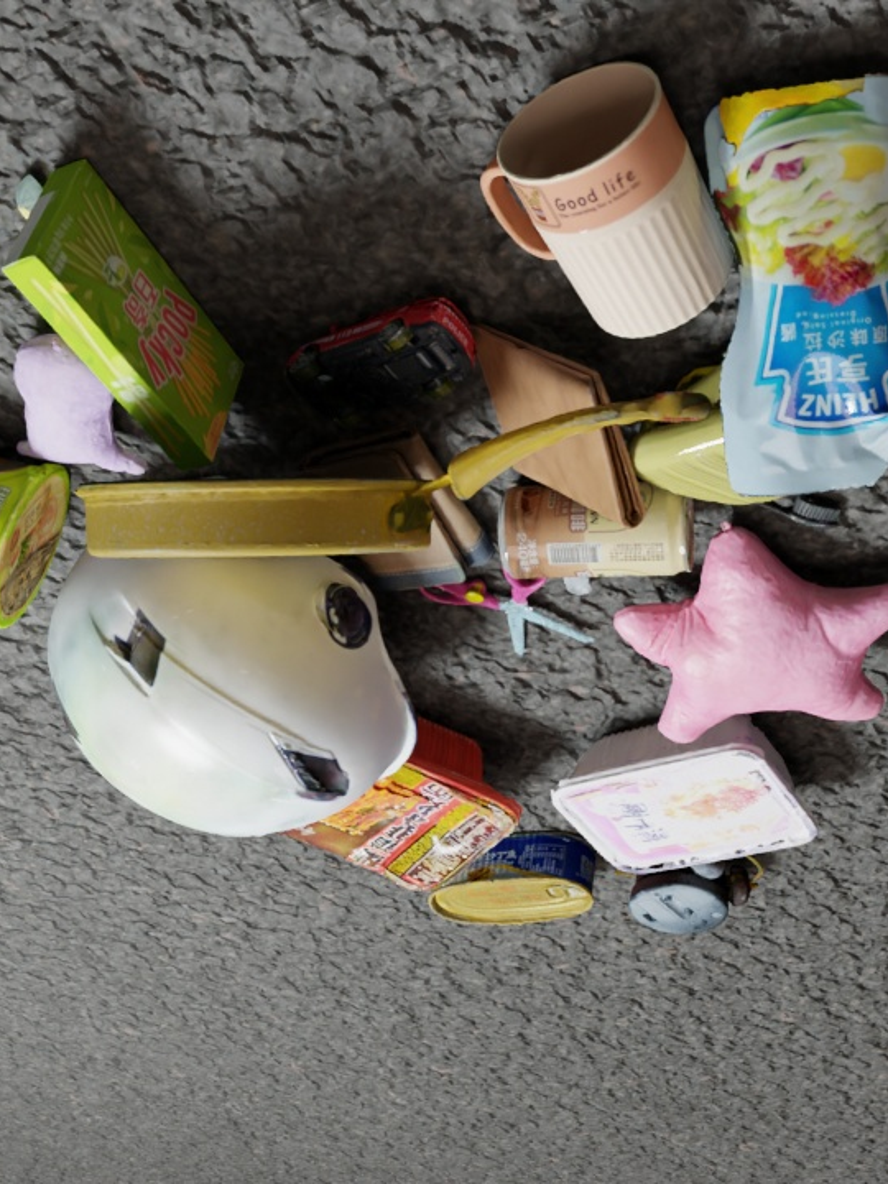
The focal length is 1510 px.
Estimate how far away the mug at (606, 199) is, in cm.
74.4
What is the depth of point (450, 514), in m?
0.951
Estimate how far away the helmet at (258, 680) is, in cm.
99.5
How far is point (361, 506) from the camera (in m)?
0.777
